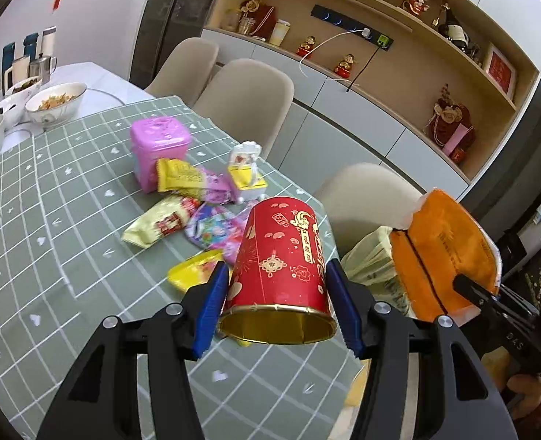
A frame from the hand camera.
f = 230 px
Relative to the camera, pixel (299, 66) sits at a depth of 34 inches.
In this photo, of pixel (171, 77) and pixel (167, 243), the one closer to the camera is pixel (167, 243).
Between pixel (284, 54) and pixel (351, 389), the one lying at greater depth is pixel (284, 54).
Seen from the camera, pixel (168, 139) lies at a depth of 10 inches.
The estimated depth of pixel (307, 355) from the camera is 9 inches.
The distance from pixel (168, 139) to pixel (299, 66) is 35 inches.
